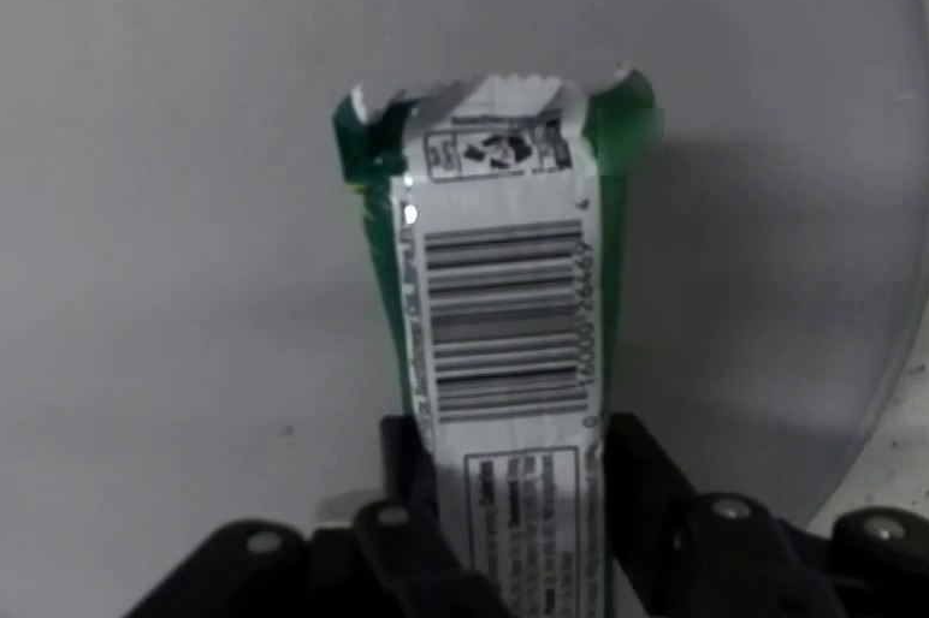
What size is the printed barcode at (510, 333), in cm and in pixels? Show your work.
Physical size ≈ 3.2 cm
Opposite edges: (503, 228), (516, 416)
Size in pixels = √((516 - 503)² + (416 - 228)²) = 188 px
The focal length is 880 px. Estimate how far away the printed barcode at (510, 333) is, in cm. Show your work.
Depth = focal length × physical size / size in pixels = 880 × 3.2 / 188 = 15.0 cm
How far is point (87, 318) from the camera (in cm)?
20.8
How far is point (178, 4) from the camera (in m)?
0.18
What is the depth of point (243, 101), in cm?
19.0
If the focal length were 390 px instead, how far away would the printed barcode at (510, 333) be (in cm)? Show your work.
Depth = focal length × physical size / size in pixels = 390 × 3.2 / 188 = 6.6 cm
